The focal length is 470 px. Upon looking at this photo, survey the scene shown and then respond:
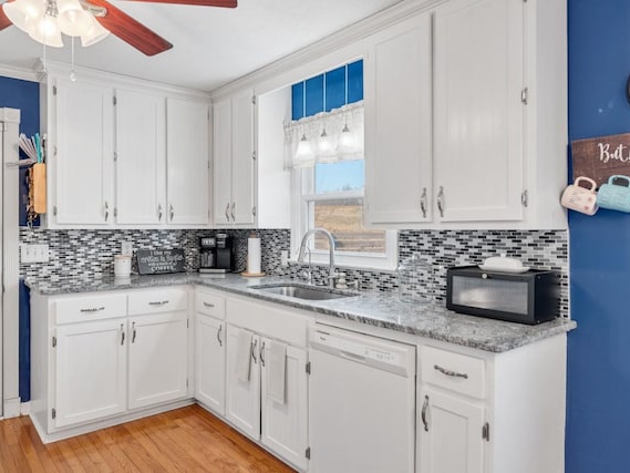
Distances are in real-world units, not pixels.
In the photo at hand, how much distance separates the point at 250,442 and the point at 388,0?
2.57 m

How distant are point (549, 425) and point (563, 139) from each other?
3.81 feet

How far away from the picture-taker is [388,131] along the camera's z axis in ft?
7.72

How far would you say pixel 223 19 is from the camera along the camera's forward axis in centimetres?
250

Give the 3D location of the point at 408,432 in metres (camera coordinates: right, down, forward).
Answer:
(0.37, 0.78, 1.88)

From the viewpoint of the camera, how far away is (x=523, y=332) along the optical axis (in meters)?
1.74

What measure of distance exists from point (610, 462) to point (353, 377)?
41.2 inches

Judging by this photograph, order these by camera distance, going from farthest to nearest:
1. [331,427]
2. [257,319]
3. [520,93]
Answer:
[257,319]
[331,427]
[520,93]

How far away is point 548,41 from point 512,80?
210 mm

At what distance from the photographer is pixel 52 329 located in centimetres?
285

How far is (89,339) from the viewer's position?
117 inches

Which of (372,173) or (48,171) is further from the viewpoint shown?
(48,171)

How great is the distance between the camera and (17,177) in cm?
326

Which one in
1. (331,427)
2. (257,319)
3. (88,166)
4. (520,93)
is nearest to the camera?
(520,93)

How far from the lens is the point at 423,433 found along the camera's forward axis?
1.83 m

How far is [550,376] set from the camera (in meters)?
1.89

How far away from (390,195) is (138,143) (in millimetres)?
2085

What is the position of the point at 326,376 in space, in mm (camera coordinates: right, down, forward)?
(53, 665, 2249)

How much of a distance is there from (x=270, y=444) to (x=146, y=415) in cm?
111

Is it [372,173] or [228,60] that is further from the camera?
[228,60]

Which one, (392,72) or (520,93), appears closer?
(520,93)

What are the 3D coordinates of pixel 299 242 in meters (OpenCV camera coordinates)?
(-0.12, 0.04, 3.54)

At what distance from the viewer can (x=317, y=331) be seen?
230 cm
